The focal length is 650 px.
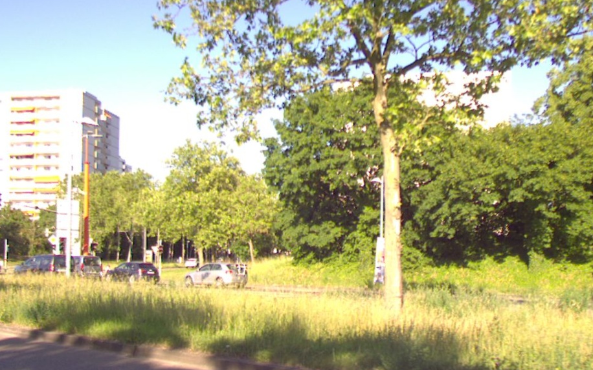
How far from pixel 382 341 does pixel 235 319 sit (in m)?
2.76

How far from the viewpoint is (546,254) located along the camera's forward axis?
35.8 meters

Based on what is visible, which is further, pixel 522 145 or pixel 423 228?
pixel 423 228

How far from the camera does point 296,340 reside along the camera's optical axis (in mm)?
8299

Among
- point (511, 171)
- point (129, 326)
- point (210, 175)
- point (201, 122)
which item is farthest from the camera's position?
point (210, 175)

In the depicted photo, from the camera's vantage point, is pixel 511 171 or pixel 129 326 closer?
pixel 129 326

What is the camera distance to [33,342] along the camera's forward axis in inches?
406

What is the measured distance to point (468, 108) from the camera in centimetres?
1311

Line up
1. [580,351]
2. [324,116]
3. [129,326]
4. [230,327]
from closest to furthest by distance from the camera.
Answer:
[580,351]
[230,327]
[129,326]
[324,116]

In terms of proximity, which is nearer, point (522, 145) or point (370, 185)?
point (522, 145)

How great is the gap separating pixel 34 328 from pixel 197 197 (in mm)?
63944

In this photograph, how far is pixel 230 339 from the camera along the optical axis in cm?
846

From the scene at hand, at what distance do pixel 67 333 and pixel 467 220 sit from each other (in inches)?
1046

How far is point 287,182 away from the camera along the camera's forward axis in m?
39.3

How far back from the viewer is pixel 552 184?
29881mm

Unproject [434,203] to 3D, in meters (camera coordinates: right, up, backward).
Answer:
(7.26, -0.96, -34.24)

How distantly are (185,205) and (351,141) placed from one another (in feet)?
140

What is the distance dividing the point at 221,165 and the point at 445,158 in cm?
4585

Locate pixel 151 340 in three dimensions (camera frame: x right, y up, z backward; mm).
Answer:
(-2037, -2133, -8919)

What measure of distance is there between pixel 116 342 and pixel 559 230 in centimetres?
3089

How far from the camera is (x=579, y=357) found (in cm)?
696

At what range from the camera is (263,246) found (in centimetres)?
6760

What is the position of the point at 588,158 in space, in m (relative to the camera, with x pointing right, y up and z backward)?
(13.73, 1.17, -30.89)
